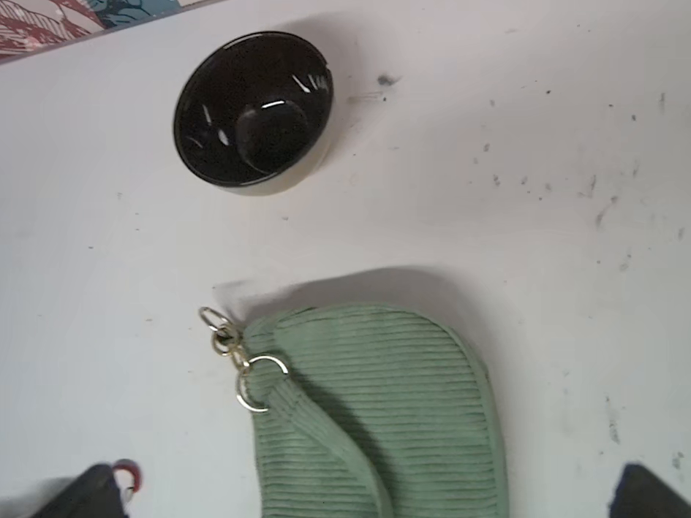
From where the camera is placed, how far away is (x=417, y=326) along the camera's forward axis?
0.30 m

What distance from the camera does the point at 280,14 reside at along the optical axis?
1.368 ft

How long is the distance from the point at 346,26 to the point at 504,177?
0.18 meters

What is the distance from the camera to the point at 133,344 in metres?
0.36

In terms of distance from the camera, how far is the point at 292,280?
1.125 ft

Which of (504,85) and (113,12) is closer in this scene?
(504,85)

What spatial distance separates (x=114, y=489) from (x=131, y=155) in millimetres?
363

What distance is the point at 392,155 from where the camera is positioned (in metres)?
0.35

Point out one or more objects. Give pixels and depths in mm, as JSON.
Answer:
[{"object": "bag", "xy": [391, 460], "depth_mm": 294}]

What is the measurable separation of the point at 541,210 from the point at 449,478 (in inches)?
6.29

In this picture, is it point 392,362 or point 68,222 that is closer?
point 392,362

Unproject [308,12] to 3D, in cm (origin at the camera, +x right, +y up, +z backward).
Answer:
(-3.1, 19.9, -40.9)

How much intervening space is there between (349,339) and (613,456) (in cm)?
15.5

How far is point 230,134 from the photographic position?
1.167ft

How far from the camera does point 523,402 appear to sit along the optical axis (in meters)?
0.28

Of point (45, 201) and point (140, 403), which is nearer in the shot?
point (140, 403)

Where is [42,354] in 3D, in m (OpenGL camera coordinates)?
(-0.221, -0.063, -0.378)

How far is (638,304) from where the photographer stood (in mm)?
281
